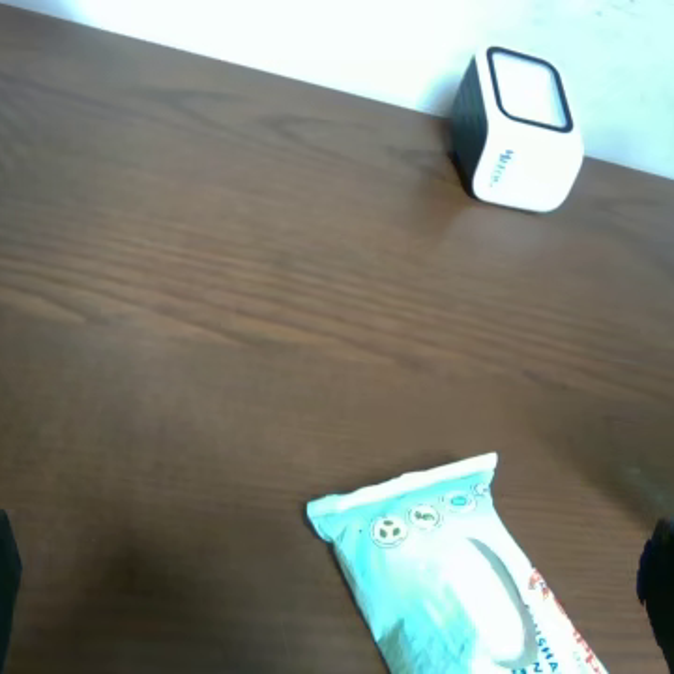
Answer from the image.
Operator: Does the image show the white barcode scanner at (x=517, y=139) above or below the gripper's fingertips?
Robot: above
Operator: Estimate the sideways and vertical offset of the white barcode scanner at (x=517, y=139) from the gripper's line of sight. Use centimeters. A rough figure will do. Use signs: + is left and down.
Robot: (-13, -1)
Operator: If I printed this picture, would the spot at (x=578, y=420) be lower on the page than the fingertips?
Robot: no
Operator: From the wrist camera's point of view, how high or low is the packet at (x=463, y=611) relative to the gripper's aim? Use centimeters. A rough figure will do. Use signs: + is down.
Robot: 10
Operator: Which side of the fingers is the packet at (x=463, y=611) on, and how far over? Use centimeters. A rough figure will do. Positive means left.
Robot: -4
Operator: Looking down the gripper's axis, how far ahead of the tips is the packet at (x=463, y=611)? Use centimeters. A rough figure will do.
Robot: 7
